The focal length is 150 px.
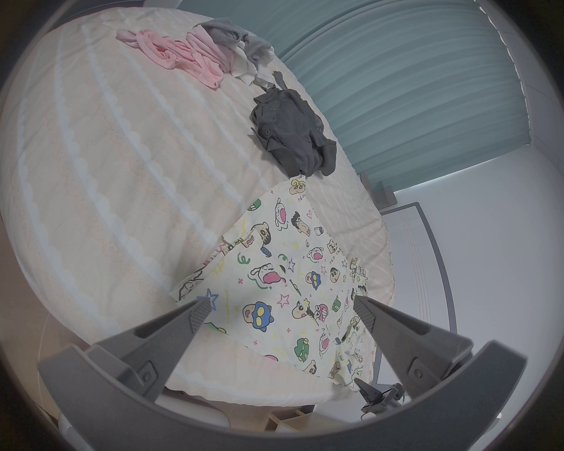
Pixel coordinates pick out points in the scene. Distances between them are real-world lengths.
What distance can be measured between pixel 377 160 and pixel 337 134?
1.642ft

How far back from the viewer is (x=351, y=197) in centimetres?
79.1

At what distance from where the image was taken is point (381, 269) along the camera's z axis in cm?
61.9

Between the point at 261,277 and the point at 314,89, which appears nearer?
the point at 261,277

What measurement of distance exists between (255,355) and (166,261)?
176 millimetres

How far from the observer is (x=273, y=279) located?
21.9 cm

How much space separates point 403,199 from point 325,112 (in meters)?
1.162

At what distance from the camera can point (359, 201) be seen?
0.887 meters

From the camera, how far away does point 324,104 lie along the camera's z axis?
1116mm

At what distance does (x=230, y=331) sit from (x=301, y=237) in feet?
0.736

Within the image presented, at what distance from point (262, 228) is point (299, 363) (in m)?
0.257

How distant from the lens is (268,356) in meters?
0.184

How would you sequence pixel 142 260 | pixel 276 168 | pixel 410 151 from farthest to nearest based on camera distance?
pixel 410 151 > pixel 276 168 > pixel 142 260

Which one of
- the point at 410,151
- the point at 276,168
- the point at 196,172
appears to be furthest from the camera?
the point at 410,151

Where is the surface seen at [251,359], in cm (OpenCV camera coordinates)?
(-4.2, 18.9, 16.9)

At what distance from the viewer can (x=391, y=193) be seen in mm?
1381

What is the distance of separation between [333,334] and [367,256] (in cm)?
45.0

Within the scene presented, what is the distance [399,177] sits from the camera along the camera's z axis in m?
1.360

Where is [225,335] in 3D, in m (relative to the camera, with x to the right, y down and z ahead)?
(-0.070, 0.136, 0.157)

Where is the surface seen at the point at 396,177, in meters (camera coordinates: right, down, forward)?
(1.263, -0.531, 1.376)

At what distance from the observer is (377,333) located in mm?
64

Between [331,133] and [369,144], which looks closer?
[331,133]

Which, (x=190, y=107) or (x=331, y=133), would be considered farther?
(x=331, y=133)
